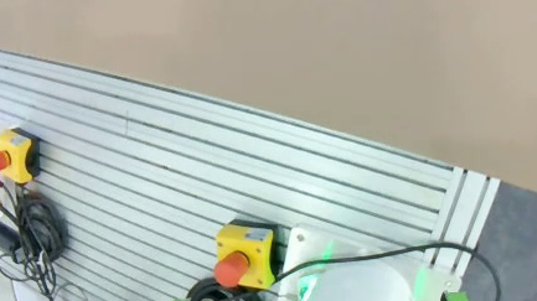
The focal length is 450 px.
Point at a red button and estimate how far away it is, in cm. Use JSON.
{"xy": [230, 269], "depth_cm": 56.4}
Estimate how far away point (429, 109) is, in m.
0.387
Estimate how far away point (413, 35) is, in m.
0.368
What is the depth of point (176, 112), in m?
0.620
